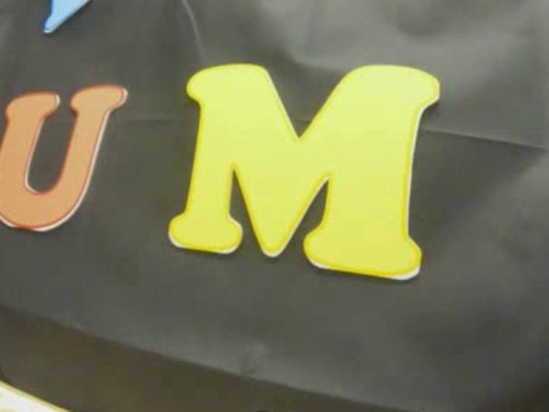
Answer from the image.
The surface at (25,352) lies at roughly 76cm from the camera.
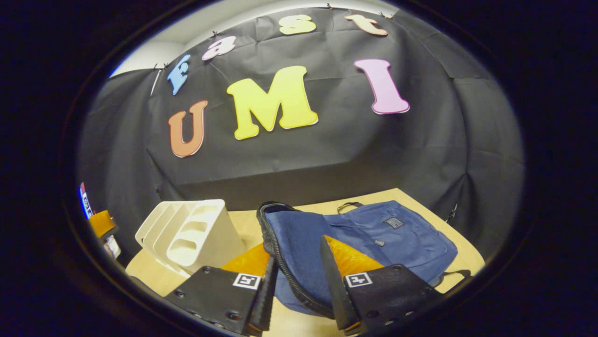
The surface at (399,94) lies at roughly 45cm from the camera.
